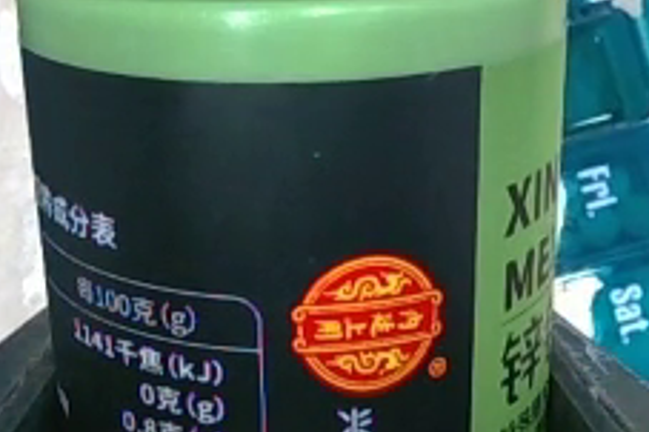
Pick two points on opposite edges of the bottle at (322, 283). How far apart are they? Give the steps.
True size: about 4.5 cm
Opposite edges: (47, 283), (550, 283)
Size in the image = 550 - 47 = 503 px
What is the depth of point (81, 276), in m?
0.095
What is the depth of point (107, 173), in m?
0.089
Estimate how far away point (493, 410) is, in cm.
9.8
